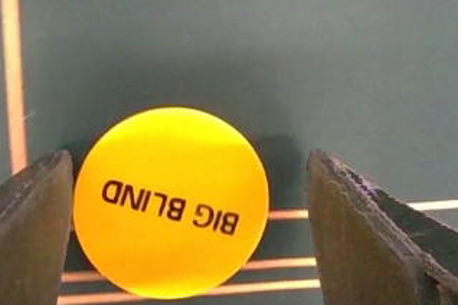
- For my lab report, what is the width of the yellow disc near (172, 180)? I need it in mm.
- about 44mm
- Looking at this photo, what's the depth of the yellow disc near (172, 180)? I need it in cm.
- about 14.1cm
